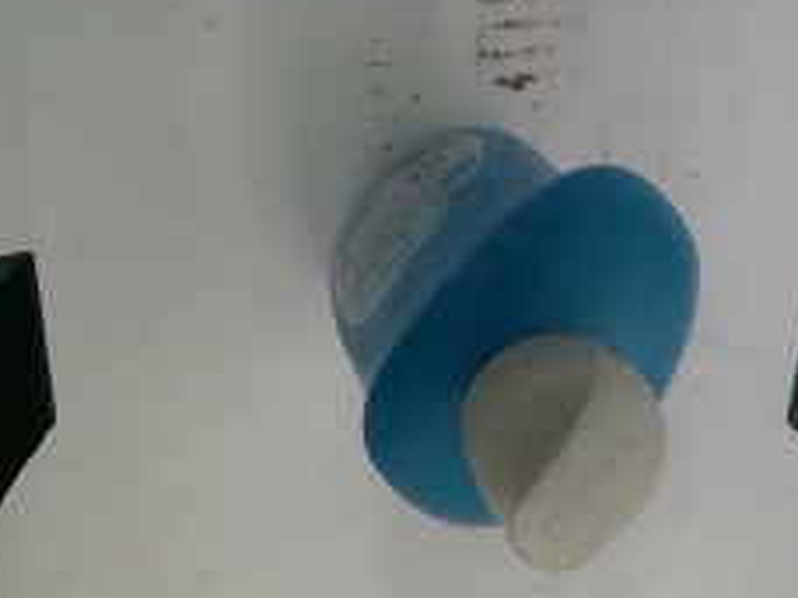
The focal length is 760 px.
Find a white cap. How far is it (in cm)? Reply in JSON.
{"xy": [565, 421], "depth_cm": 11.5}
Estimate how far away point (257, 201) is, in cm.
30.2
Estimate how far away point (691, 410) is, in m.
0.331
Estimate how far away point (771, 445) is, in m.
0.336
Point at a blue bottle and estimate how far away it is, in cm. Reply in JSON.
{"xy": [512, 274], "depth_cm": 14.4}
